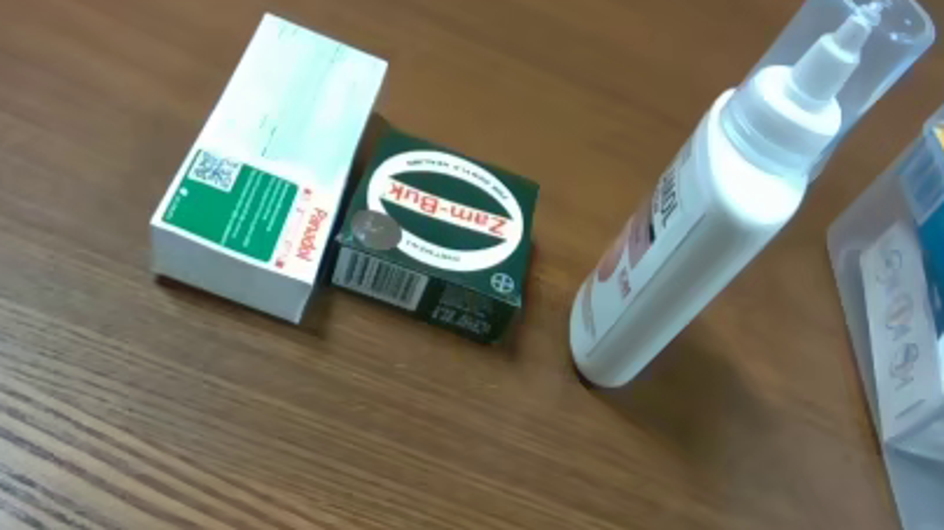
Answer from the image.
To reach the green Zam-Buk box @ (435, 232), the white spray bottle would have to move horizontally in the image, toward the left.
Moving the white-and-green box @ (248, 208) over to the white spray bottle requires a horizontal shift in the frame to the right.
